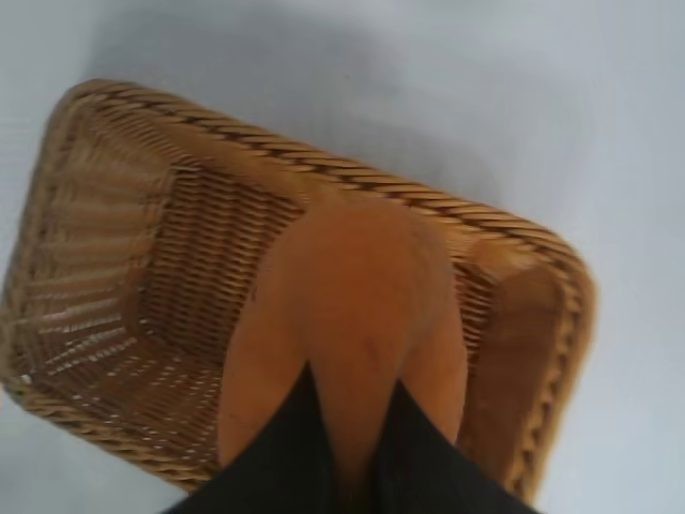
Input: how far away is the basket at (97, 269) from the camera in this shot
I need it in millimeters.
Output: Around 330 mm.
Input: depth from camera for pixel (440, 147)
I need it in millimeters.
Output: Around 331 mm.
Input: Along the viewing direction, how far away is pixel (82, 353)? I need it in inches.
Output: Around 12.8 in.
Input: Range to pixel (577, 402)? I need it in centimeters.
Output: Around 32.0 cm.
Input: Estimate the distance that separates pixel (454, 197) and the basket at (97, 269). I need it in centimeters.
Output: Around 21.7 cm.
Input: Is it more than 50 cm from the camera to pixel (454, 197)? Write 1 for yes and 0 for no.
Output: 0
